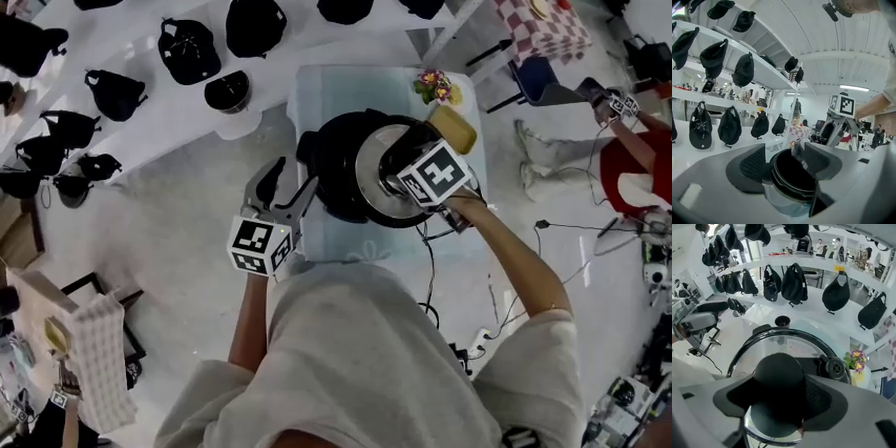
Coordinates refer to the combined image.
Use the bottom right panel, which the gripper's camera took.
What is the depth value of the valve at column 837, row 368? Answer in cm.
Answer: 10.6
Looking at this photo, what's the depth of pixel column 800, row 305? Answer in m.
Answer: 0.676
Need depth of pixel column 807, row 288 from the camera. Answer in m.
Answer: 0.905
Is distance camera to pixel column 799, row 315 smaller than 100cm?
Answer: Yes
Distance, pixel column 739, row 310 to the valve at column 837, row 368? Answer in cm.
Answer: 130.1
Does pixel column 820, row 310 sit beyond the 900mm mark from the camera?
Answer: No
